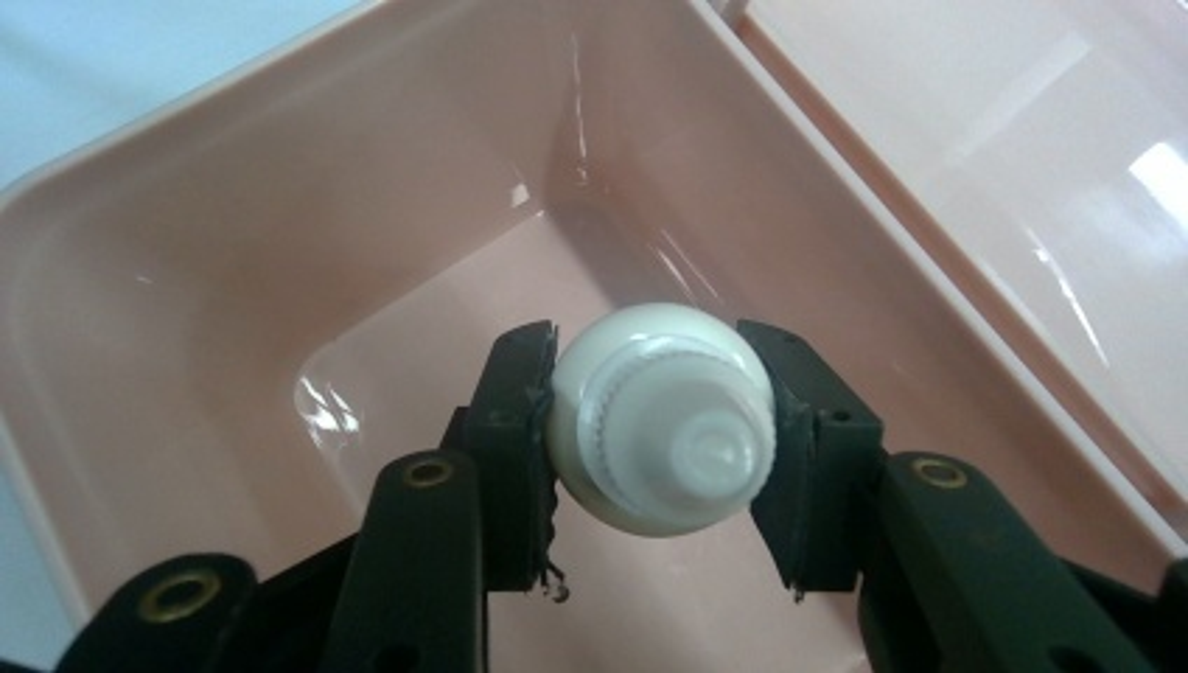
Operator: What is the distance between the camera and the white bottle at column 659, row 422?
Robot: 7.4 cm.
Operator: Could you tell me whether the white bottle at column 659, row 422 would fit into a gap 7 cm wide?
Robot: Yep.
